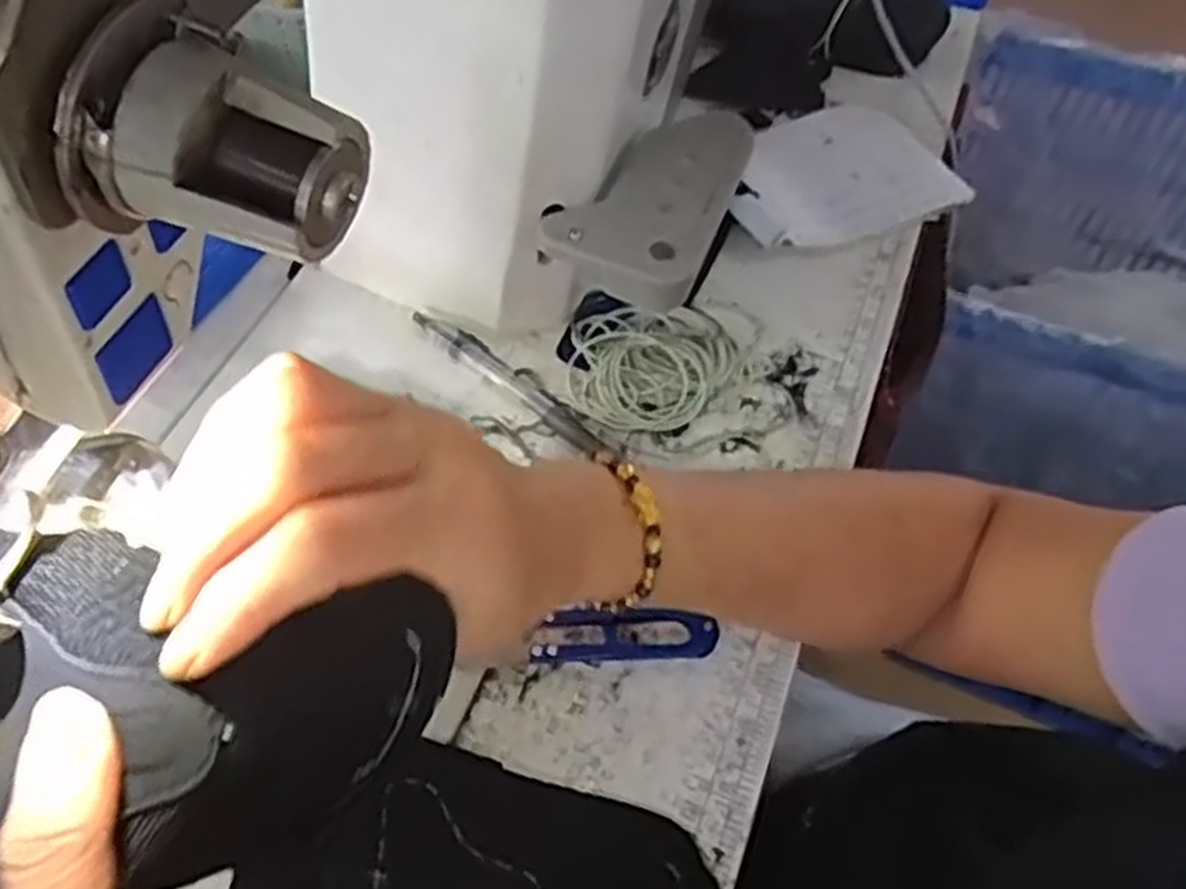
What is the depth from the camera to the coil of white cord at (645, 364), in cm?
47.8
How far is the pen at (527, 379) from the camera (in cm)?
46.5
